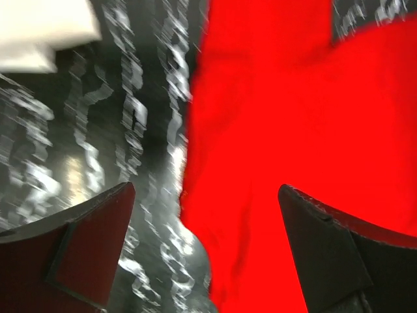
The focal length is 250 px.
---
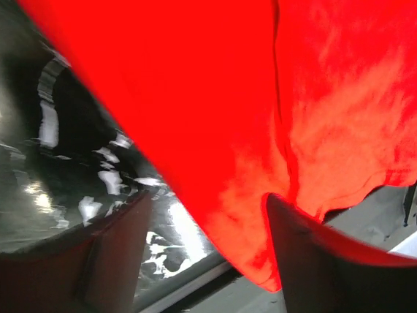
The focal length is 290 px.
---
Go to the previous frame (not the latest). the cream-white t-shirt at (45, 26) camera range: 204 mm
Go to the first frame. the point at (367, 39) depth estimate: 379 mm
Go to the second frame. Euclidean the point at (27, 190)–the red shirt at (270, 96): 131 mm
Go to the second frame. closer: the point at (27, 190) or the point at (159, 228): The point at (27, 190)
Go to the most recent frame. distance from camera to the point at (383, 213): 294 mm
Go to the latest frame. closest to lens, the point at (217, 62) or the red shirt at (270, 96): The point at (217, 62)
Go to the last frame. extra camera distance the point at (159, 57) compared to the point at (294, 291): 27 mm
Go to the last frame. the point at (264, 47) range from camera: 148 mm
